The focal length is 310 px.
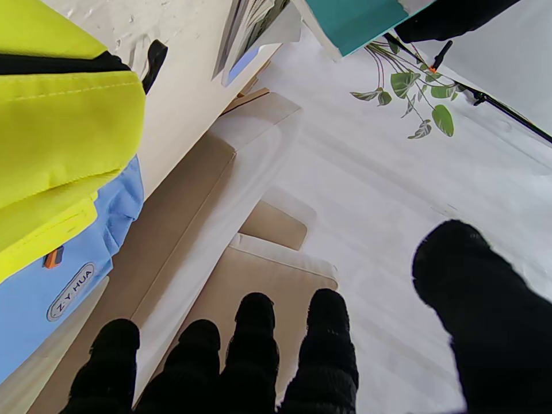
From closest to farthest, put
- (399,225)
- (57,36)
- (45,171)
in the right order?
(45,171)
(57,36)
(399,225)

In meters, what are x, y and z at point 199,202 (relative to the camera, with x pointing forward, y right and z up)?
(0.597, -0.150, 0.009)

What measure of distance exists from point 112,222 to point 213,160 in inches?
13.98

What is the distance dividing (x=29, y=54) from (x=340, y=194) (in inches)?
25.12

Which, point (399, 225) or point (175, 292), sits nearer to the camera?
point (175, 292)

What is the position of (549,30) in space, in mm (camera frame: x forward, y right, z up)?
(878, 719, 466)

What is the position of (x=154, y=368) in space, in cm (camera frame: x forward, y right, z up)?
(48.2, -19.3, -25.6)

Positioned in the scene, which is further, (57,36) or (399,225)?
(399,225)

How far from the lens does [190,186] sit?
60.6cm

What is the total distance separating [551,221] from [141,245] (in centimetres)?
99.7

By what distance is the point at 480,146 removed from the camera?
94.4 centimetres

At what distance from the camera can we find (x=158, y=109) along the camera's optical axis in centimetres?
32.8

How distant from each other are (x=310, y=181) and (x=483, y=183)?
49.8 cm

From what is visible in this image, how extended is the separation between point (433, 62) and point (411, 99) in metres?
0.18

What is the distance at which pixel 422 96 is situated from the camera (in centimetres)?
98.9

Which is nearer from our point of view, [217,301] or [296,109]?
[217,301]

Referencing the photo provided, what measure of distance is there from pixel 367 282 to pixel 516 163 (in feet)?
2.17

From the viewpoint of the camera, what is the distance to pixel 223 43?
0.39 metres

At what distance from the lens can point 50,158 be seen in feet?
0.31

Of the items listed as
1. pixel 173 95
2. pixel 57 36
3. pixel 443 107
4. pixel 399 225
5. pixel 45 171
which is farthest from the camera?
pixel 443 107

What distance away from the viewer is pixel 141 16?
0.21 m

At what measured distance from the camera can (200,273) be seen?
54.3cm

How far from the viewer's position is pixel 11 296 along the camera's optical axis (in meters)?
0.22
